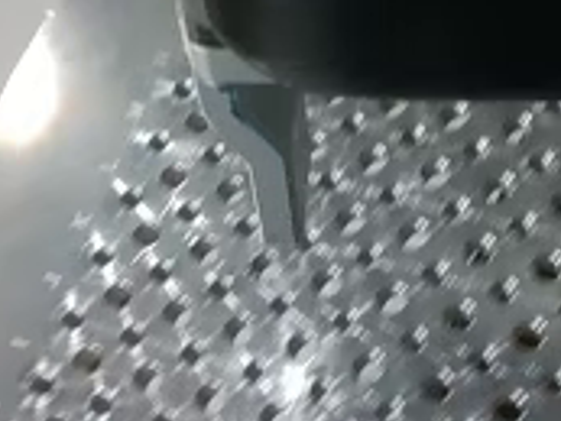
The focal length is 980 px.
what is distance of the spot at 355,393 to the camera -> About 10.6in
How far off is the spot at 228,367 from whoever took this picture? -> About 11.2in
Kindly provide the distance between the spot at 228,367 and the spot at 309,241. -> About 1.7in
In this picture, how far from the camera is the spot at 309,241? -> About 11.6in
which is deeper the spot at 442,189 or the spot at 76,79 -> The spot at 76,79
Please report the distance between the lens and the spot at 231,348. -> About 11.3in
What distance is the spot at 335,406 from the camera at? -> About 10.6in
